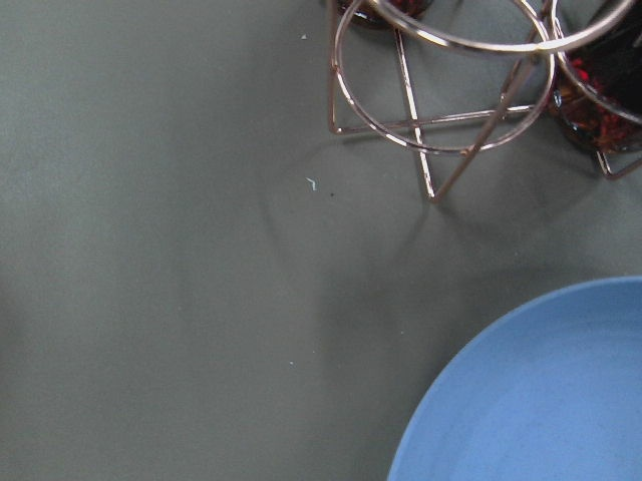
Input: From where this photo was taken, how far away is the surface at (354, 379) (meters)?
Output: Around 0.212 metres
Input: Give me the depth of the surface at (375, 162). In meters, please.
Output: Around 0.239 metres
Input: Which one is closer up, the surface at (498, 378) or the surface at (348, 29)?
Output: The surface at (498, 378)
